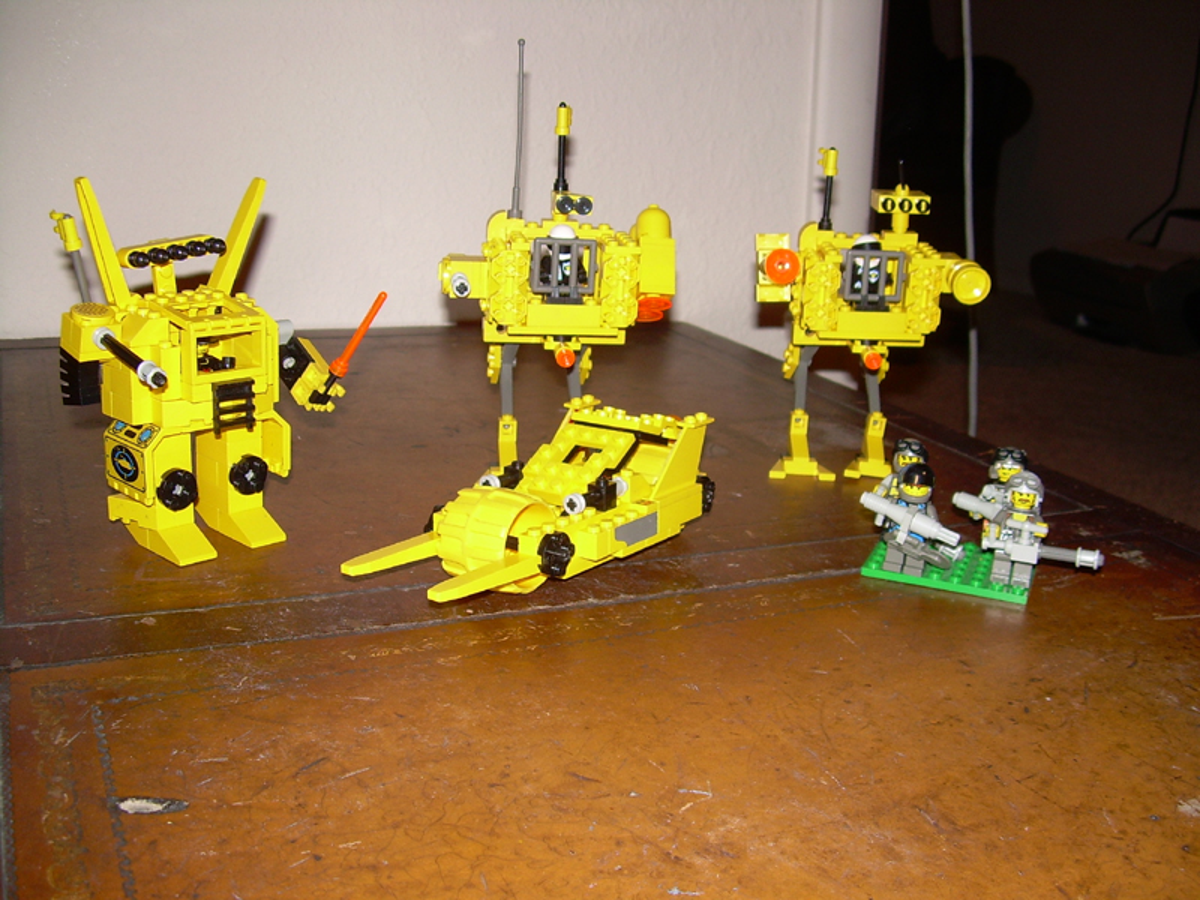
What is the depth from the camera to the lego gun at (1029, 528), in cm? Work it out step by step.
Edges: (952, 502), (1103, 564)
True size across the line of sight ≈ 6.2 cm
Apparent size = √((1103 − 952)² + (564 − 502)²) = 163 px
Focal length ≈ 1320 px
Distance from the camera = focal length × true size / apparent size = 1320 × 6.2 / 163 = 50.2 cm
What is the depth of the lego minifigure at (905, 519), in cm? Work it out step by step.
Edges: (910, 464), (945, 570)
True size across the line of sight ≈ 4.3 cm
Apparent size = √((945 − 910)² + (570 − 464)²) = 112 px
Distance from the camera = focal length × true size / apparent size = 1320 × 4.3 / 112 = 50.7 cm
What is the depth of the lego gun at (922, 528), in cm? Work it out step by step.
Edges: (860, 499), (958, 553)
True size across the line of sight ≈ 4.3 cm
Apparent size = √((958 − 860)² + (553 − 499)²) = 112 px
Distance from the camera = focal length × true size / apparent size = 1320 × 4.3 / 112 = 50.7 cm
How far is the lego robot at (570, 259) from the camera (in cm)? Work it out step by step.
Edges: (522, 41), (500, 466)
True size across the line of sight ≈ 18.9 cm
Apparent size = √((522 − 500)² + (466 − 41)²) = 426 px
Distance from the camera = focal length × true size / apparent size = 1320 × 18.9 / 426 = 58.6 cm
